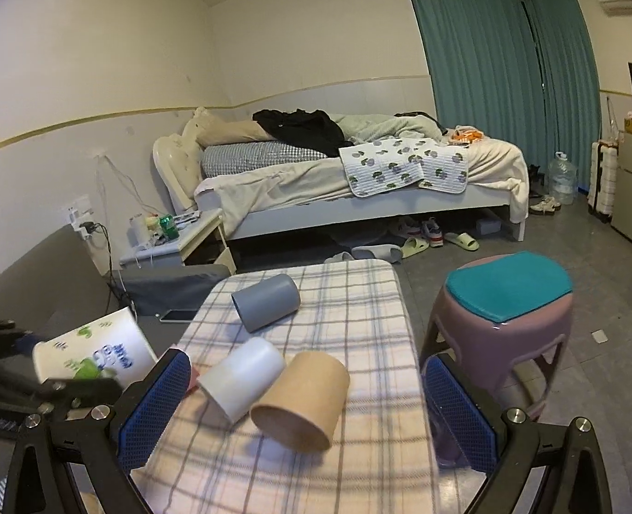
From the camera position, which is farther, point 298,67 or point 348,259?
point 298,67

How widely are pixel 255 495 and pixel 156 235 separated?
130.3 centimetres

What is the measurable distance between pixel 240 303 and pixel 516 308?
19.27 inches

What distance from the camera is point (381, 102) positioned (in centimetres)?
250.3

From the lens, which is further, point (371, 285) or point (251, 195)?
point (251, 195)

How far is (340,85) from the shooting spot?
2459 mm

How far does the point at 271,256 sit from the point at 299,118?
909mm

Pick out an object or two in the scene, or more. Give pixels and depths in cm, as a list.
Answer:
- grey cylindrical cup [266, 302]: 44.0 cm
- smooth white plastic cup [243, 385]: 29.0 cm
- tan cardboard cup [303, 403]: 22.9 cm

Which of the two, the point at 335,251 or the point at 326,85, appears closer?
the point at 335,251

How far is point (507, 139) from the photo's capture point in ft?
8.132

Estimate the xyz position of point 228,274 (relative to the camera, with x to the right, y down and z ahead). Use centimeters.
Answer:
(-28.6, 5.4, 90.1)

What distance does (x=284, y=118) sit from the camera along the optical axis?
167.9 centimetres

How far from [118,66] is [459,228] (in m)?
2.330

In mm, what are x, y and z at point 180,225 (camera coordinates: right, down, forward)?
(-655, -160, 1262)

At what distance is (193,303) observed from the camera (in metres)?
0.897

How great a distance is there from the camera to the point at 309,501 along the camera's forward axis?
0.649 feet

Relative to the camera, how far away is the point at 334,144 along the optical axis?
5.204 ft

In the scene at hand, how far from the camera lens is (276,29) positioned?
86.23 inches
